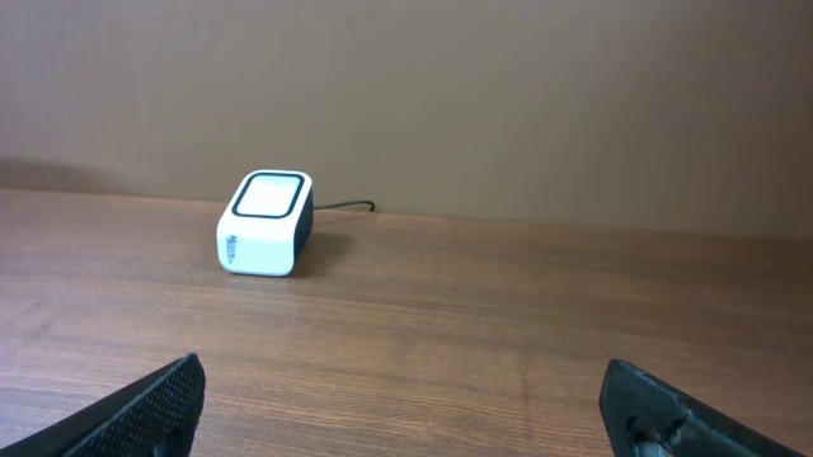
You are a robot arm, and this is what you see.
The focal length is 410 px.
Is the white barcode scanner on the gripper's right or left side?
A: right
B: left
B
With 0.59 m more along my pointing direction, would I still be short of the white barcode scanner?
A: Yes
B: No
B
